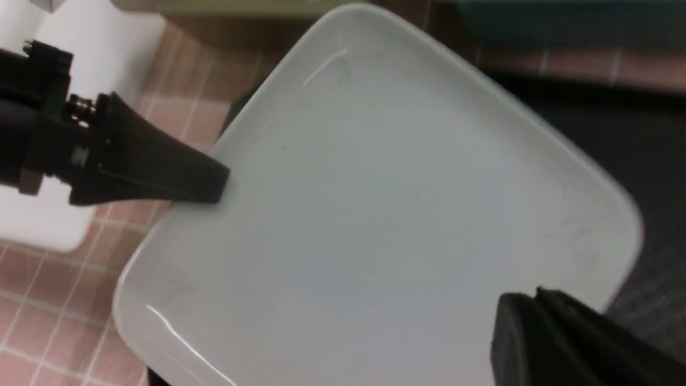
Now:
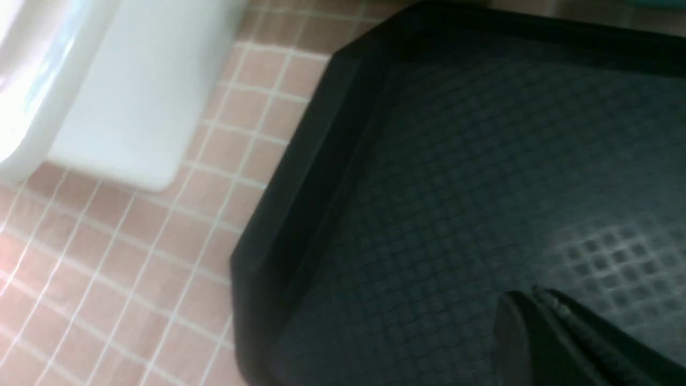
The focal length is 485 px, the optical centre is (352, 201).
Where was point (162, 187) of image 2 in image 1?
[72, 247]
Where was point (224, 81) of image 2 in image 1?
hidden
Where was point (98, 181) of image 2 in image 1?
[6, 245]
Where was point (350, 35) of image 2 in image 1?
[250, 86]
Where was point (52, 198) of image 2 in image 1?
out of view
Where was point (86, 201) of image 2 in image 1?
out of view
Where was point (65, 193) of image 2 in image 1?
out of view
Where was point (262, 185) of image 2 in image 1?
hidden
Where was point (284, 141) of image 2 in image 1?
hidden
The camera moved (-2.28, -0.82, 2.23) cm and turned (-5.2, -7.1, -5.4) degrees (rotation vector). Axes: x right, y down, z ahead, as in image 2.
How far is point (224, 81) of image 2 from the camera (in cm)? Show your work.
Same point in image 1: hidden, so can't triangulate
Estimated depth ≈ 43.5 cm
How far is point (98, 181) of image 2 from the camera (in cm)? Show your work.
Same point in image 1: (6, 245)
Lens distortion: small
Corrected for the turn = (6, 245) rotated by (5.2, 7.1, 5.4) degrees = (90, 172)
Shift in y = 172 − 181 = -9 px, too small to triangulate
Estimated depth ≈ 45.5 cm
